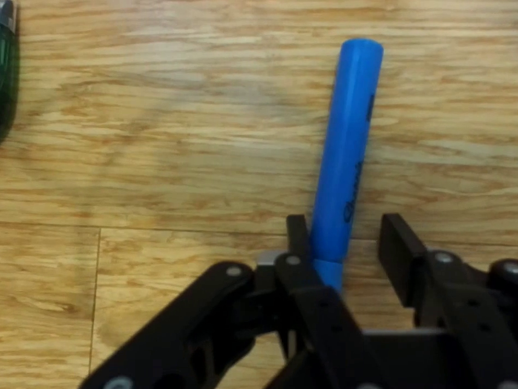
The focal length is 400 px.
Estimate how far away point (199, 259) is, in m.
0.183
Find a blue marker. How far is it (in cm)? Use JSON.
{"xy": [362, 51], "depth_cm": 16.3}
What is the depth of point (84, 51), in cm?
19.9
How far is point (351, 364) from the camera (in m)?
0.076
